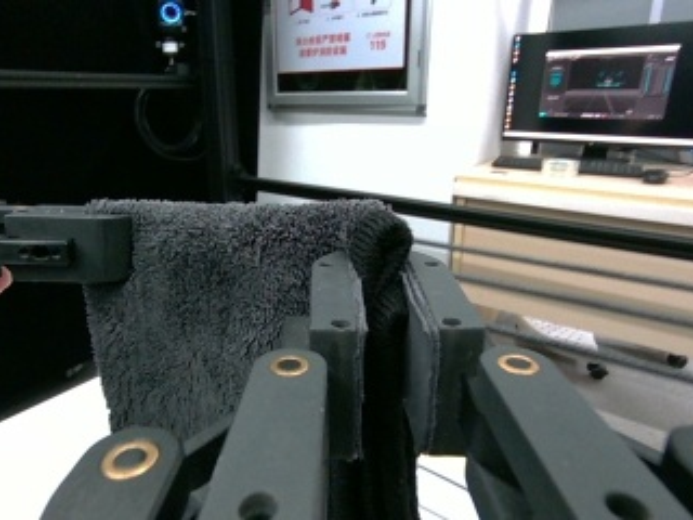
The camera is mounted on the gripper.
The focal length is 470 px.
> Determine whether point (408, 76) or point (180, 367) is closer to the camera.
point (180, 367)
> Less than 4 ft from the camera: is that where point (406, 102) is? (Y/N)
N.
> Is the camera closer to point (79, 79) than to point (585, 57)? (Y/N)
Y.
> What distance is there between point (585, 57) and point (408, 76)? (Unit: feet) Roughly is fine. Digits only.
2
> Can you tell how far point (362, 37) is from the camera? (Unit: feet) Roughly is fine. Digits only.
5
